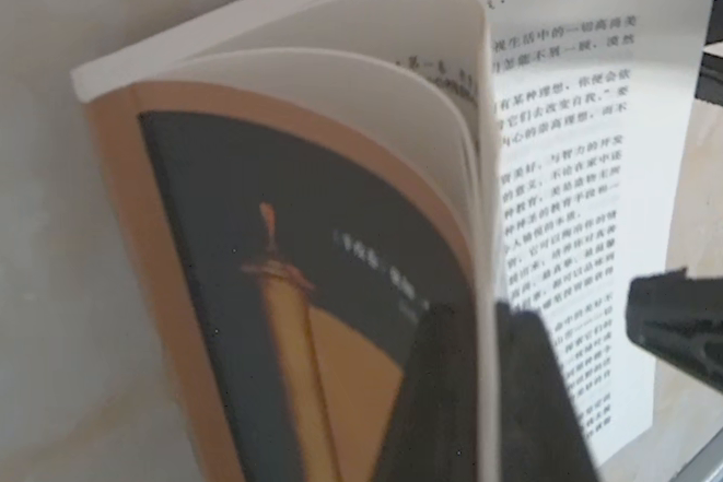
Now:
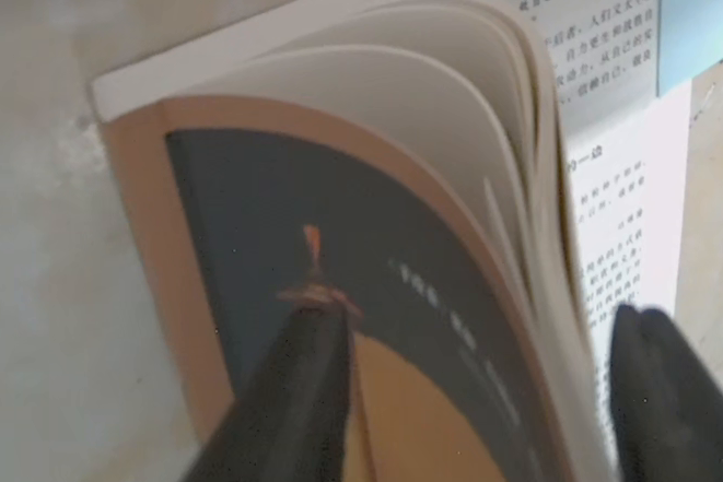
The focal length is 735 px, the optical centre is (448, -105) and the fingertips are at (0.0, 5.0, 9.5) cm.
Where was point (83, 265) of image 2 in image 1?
[76, 223]
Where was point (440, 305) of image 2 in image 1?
[392, 276]
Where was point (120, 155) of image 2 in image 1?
[100, 132]
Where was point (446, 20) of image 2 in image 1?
[395, 5]
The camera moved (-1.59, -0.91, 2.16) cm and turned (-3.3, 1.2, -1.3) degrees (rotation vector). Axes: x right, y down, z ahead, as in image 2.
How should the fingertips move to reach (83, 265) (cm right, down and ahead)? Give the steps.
In image 1: (76, 223)
Lens distortion: small
With the camera's turn undone = (76, 223) rotated by (3.3, -1.2, 1.3) degrees = (59, 168)
Disparity in y = 168 - 265 = -97 px
Pixels from centre = 168 - (-105) = 273 px
Depth = (focal length · move down - pixels from centre · move ahead) / disparity = (735 · (-0.91) - 273 · 2.16) / (-97) = (-668.85 - 589.68) / (-97) = -1258.53 / (-97) = 13.0 cm
Right of the camera ≈ -6.5 cm
Down from the camera ≈ 6.1 cm
From the fingertips = (right, down, depth) - fingertips = (-6.5, 6.1, 13.0) - (0.0, 5.0, 9.5) = (-6.5, 1.1, 3.5) cm
Is that point where the fingertips would close? no
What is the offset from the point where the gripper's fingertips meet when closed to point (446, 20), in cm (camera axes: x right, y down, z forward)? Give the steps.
In image 1: (395, 5)
Lens distortion: small
With the camera's turn undone = (395, 5) rotated by (3.3, -1.2, 1.3) degrees = (378, -39)
Disparity in x = 378 - 446 = -68 px
Pixels from centre = 378 - 448 = -70 px
Depth = (focal length · move right - pixels from centre · move ahead) / disparity = (735 · (-1.59) - (-70) · 2.16) / (-68) = (-1168.65 - (-151.2)) / (-68) = -1017.45 / (-68) = 15.0 cm
Right of the camera ≈ 0.0 cm
Down from the camera ≈ 2.4 cm
From the fingertips = (right, down, depth) - fingertips = (0.0, 2.4, 15.0) - (0.0, 5.0, 9.5) = (0.0, -2.6, 5.5) cm
Is that point where the fingertips would close? no
